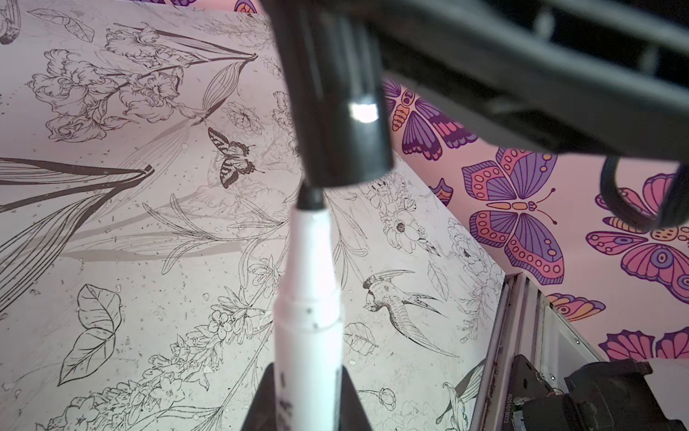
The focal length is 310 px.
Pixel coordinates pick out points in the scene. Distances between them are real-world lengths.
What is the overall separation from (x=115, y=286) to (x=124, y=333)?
3.7 cm

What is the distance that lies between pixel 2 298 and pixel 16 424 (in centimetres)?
7.8

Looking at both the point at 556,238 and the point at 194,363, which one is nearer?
the point at 194,363

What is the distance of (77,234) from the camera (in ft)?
0.77

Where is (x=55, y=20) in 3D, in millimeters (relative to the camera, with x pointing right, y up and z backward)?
(-348, 220, -325)

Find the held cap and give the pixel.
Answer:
(342, 135)

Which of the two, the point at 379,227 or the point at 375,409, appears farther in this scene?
the point at 379,227

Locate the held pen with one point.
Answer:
[308, 318]

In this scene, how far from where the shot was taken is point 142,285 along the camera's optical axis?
0.25 metres

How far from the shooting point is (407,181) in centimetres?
61.5

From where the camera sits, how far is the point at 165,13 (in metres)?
0.46

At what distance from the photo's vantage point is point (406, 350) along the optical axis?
389 mm

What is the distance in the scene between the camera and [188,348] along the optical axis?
0.24 metres

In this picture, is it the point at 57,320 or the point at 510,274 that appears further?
the point at 510,274

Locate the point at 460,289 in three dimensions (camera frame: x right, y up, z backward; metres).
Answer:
(0.179, -0.108, -0.527)

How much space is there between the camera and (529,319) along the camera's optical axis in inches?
23.38

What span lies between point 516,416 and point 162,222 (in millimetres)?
458

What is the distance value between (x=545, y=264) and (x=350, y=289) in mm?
460

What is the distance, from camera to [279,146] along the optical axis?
1.463ft
